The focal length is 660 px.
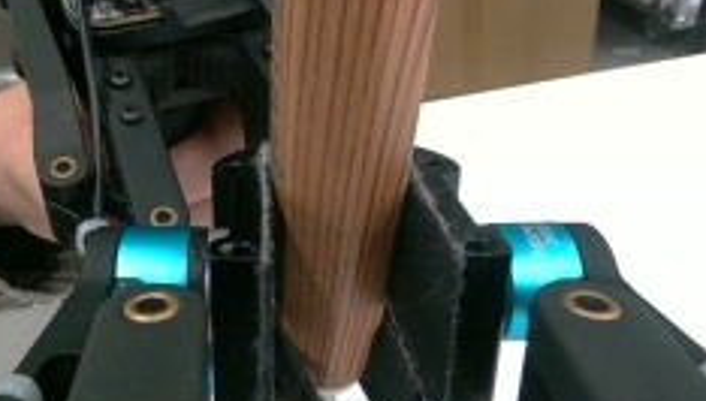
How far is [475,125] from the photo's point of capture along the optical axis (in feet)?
1.74

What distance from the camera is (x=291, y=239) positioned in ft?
0.29

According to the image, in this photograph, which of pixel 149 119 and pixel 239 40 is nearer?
pixel 149 119

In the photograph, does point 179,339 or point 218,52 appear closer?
point 179,339

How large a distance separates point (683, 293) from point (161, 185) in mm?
313

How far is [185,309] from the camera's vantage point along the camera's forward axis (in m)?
0.06

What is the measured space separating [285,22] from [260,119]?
92 millimetres

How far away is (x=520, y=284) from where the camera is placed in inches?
3.04

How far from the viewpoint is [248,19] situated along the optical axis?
154mm

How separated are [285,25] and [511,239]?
0.04 meters

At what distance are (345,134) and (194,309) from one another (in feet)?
0.09

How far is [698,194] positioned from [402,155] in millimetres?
404

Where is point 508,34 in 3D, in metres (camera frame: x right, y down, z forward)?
(0.426, -0.465, 1.892)

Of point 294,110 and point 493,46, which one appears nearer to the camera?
point 294,110

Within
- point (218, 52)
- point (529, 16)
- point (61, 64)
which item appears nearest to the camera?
point (61, 64)

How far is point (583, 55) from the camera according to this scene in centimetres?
197.4

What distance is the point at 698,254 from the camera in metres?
0.38

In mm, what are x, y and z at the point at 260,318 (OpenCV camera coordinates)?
(-11, 14, 76)

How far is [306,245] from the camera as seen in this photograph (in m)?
0.09

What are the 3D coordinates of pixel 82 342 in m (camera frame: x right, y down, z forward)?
(-0.028, 0.015, 0.065)

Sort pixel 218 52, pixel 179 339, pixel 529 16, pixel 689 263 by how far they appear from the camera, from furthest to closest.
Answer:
pixel 529 16 → pixel 689 263 → pixel 218 52 → pixel 179 339

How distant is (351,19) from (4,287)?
230mm

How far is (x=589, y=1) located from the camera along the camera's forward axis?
1886 mm
